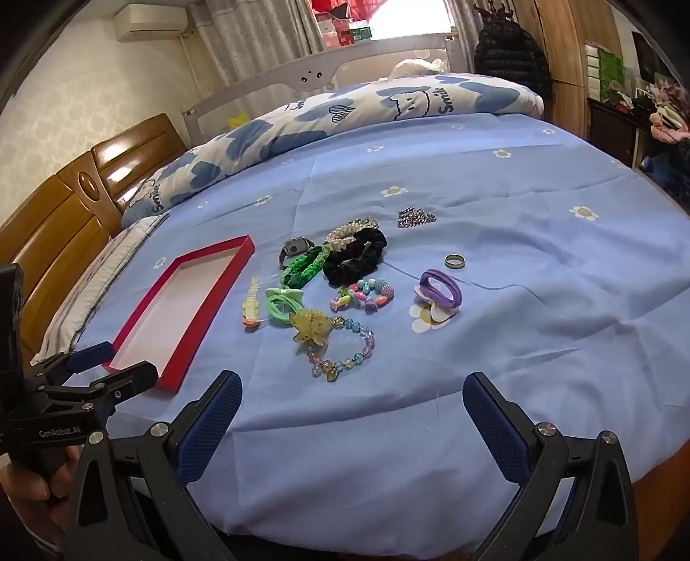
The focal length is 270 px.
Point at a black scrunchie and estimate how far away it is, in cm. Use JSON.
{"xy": [353, 263], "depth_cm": 30.2}
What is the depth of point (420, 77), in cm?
86.2
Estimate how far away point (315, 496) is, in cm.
14.7
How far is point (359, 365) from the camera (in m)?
0.217
